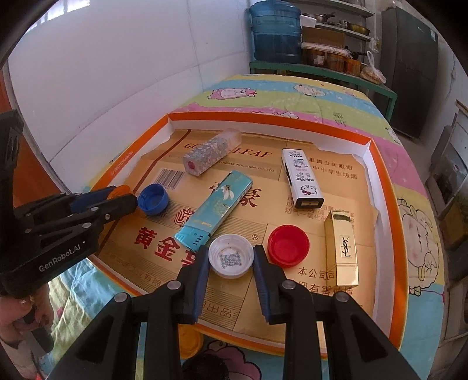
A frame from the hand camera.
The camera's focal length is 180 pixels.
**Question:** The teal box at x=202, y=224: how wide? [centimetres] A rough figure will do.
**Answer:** 2 centimetres

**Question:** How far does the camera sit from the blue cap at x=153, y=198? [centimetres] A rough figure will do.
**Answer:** 16 centimetres

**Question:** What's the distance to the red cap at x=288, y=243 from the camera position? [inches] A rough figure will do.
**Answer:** 5 inches

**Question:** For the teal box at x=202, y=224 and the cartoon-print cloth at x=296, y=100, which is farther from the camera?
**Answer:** the cartoon-print cloth

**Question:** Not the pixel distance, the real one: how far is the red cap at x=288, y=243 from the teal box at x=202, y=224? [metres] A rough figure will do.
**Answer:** 0.07 metres

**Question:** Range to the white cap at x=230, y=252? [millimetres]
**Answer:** 121 millimetres

